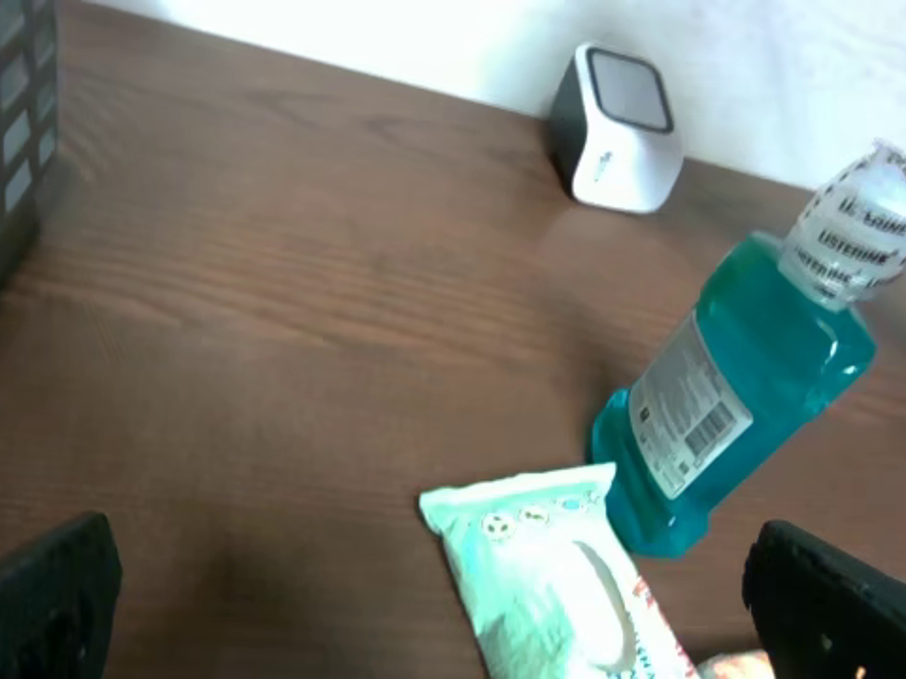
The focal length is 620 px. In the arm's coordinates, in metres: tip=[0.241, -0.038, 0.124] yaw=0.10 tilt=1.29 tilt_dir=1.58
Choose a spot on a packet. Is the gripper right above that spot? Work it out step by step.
Packet: at (567, 621)
Going straight down, the gripper lands: below the image
Offset right in the image ≈ 0.074 m
Offset up in the image ≈ 0.040 m
Image right, in the arm's axes = (cos(yaw), sin(yaw)) = (cos(0.10), sin(0.10)) = (0.995, 0.100)
Image up, in the arm's axes = (-sin(yaw), cos(yaw)) = (-0.100, 0.995)
Move = offset right × image right + offset up × image up = 0.074 × (0.995, 0.100) + 0.040 × (-0.100, 0.995) = (0.070, 0.047) m
Target = tip + move = (0.241, -0.038) + (0.070, 0.047) = (0.311, 0.009) m
Distance to move = √(0.070² + 0.047²) = 0.084 m
Lined up (within 0.02 m)? 0.084 ≥ 0.02, so no
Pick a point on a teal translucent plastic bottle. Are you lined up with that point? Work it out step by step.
Teal translucent plastic bottle: at (769, 349)
Going straight down, the gripper lands: below the image
Offset right in the image ≈ 0.121 m
Offset up in the image ≈ 0.106 m
Image right, in the arm's axes = (cos(yaw), sin(yaw)) = (cos(0.10), sin(0.10)) = (0.995, 0.100)
Image up, in the arm's axes = (-sin(yaw), cos(yaw)) = (-0.100, 0.995)
Move = offset right × image right + offset up × image up = 0.121 × (0.995, 0.100) + 0.106 × (-0.100, 0.995) = (0.110, 0.118) m
Target = tip + move = (0.241, -0.038) + (0.110, 0.118) = (0.351, 0.080) m
Distance to move = √(0.110² + 0.118²) = 0.161 m
Lined up (within 0.02 m)? 0.161 ≥ 0.02, so no
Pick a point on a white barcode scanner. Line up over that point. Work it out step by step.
White barcode scanner: at (614, 134)
Going straight down, the gripper lands: below the image
Offset right in the image ≈ 0.148 m
Offset up in the image ≈ 0.394 m
Image right, in the arm's axes = (cos(yaw), sin(yaw)) = (cos(0.10), sin(0.10)) = (0.995, 0.100)
Image up, in the arm's axes = (-sin(yaw), cos(yaw)) = (-0.100, 0.995)
Move = offset right × image right + offset up × image up = 0.148 × (0.995, 0.100) + 0.394 × (-0.100, 0.995) = (0.108, 0.407) m
Target = tip + move = (0.241, -0.038) + (0.108, 0.407) = (0.349, 0.369) m
Distance to move = √(0.108² + 0.407²) = 0.421 m
Lined up before the move (within 0.02 m)? 0.421 ≥ 0.02, so no
